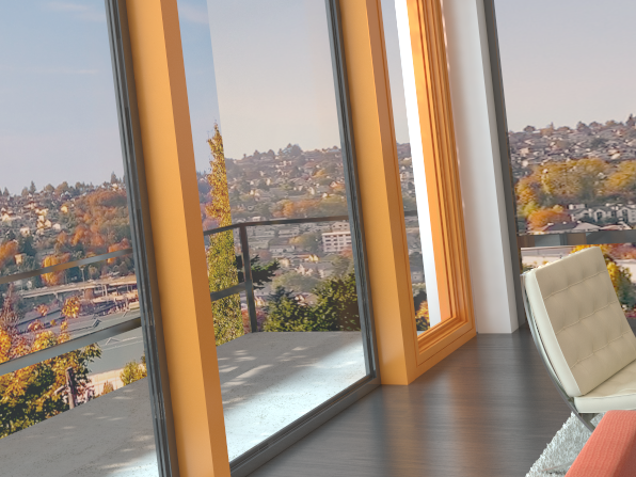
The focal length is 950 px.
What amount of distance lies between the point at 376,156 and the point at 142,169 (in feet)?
6.48

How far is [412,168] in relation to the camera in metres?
6.02

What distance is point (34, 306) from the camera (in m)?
3.20

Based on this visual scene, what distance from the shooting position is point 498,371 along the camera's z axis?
5555mm

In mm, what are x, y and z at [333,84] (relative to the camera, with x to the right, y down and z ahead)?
(87, -867, 5292)

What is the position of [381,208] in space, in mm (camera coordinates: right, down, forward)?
(362, -172, 5407)

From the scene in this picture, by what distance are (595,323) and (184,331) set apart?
1.68 meters

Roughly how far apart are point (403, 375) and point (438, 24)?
7.84 ft

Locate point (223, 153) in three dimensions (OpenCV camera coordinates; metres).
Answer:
(-0.43, -0.39, 4.27)

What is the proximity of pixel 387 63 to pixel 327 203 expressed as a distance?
115 centimetres

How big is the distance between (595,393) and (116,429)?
183 centimetres

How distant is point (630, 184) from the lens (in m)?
6.23

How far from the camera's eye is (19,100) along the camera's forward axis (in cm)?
317

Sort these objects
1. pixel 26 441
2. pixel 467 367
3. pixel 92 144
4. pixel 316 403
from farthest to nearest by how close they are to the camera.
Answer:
pixel 467 367, pixel 316 403, pixel 92 144, pixel 26 441

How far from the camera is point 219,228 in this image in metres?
4.21

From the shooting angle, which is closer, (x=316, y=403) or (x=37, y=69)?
(x=37, y=69)

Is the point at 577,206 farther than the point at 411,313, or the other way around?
the point at 577,206

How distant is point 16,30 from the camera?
3170mm

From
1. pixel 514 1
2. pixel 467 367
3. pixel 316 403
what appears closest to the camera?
pixel 316 403

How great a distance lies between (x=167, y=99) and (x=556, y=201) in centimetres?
361

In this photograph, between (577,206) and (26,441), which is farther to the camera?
(577,206)

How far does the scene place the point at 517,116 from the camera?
6.50m

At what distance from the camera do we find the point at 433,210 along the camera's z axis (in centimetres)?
631
